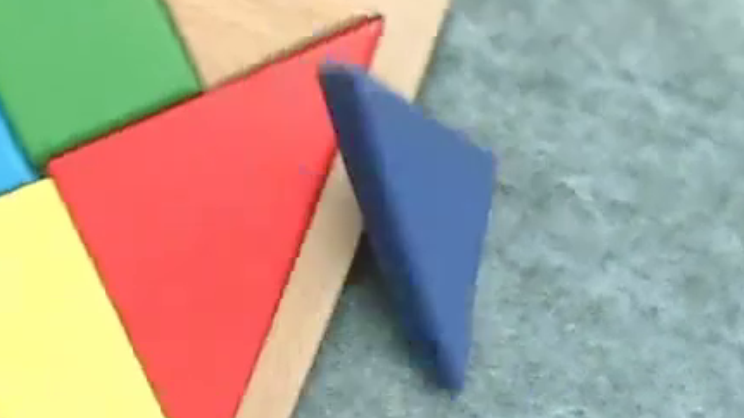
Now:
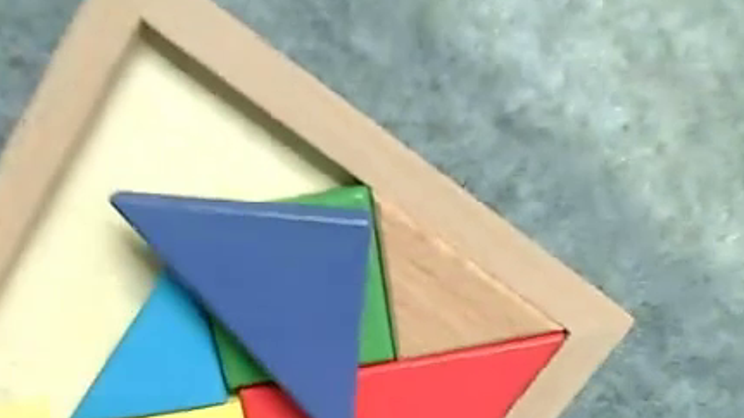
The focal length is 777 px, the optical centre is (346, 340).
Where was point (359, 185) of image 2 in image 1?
out of view
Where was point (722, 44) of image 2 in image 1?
out of view
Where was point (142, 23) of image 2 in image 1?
out of view
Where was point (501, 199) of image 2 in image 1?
out of view
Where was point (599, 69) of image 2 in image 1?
out of view
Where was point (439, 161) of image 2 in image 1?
out of view
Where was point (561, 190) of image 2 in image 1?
out of view
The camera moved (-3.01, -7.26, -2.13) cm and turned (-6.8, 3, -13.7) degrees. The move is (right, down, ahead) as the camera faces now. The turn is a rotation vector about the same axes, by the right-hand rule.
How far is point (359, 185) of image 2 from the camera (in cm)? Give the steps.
In image 1: out of view, so can't triangulate
Depth ≈ 14.9 cm
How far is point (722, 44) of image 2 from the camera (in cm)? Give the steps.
In image 1: out of view, so can't triangulate
Depth ≈ 14.8 cm
